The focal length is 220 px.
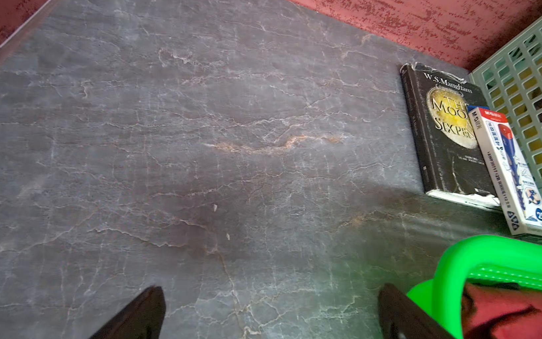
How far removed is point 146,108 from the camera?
24.1 cm

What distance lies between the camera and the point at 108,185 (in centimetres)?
20.1

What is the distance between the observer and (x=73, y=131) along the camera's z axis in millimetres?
212

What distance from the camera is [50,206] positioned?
0.183 meters

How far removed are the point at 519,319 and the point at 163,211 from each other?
33.1cm

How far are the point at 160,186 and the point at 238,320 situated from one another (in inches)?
5.19

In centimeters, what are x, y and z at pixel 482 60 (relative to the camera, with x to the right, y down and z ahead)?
(44.0, -21.3, 46.3)

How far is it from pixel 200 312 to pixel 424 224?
0.869 ft

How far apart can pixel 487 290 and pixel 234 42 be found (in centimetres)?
38.7

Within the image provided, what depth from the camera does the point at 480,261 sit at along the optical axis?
0.161 m

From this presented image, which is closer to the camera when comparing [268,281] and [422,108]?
[268,281]

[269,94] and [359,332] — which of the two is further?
[269,94]

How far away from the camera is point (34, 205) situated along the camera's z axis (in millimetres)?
181

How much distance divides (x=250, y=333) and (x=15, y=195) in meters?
0.219

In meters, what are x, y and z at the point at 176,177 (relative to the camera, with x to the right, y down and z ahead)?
(-0.093, 0.007, 0.219)

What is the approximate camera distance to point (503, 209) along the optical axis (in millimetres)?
288

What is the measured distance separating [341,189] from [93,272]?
24.4 cm

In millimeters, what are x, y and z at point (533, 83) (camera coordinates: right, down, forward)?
(395, -121, 335)

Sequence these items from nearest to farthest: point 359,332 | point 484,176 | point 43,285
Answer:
point 43,285
point 359,332
point 484,176

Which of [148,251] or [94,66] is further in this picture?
[94,66]

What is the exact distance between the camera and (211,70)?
0.284 meters

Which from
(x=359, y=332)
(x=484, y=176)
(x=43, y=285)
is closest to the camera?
(x=43, y=285)

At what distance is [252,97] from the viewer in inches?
11.15
